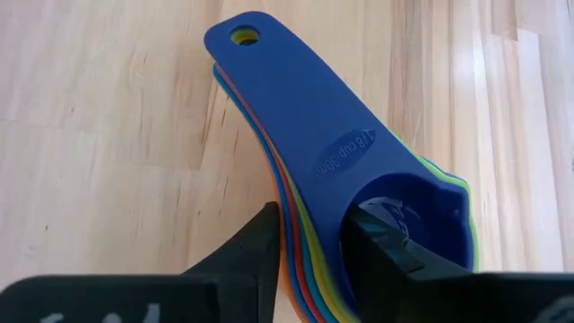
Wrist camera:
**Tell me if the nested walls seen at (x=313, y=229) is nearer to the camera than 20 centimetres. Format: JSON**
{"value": true}

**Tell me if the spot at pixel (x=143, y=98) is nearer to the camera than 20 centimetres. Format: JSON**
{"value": true}

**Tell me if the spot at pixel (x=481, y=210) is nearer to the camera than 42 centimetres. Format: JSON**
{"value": true}

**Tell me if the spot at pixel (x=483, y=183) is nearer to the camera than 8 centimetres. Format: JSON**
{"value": false}

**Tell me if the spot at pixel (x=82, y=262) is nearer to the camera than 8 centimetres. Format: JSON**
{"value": false}

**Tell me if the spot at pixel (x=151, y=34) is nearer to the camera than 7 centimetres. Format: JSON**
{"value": false}

